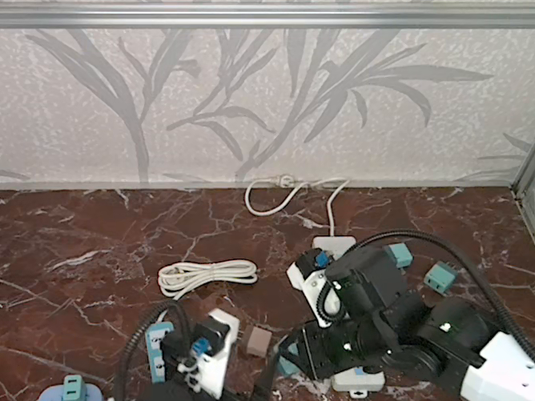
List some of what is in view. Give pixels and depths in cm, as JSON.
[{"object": "white cable of long strip", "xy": [343, 182], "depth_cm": 125.6}]
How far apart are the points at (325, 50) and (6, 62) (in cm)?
57.2
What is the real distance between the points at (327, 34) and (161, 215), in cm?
47.2
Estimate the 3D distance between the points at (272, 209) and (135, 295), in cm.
32.3
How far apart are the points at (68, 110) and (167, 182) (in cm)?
26.6
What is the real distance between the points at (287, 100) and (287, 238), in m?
0.269
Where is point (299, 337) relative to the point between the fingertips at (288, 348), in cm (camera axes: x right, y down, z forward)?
0.1, -3.2, -10.1
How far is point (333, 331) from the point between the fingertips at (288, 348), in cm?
11.9
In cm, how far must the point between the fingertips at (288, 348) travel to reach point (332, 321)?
12.1
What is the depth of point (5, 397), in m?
0.952
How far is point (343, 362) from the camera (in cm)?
67.1
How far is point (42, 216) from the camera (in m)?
1.204
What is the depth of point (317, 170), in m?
1.274
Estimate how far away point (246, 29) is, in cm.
102.1
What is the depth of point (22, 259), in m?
1.137
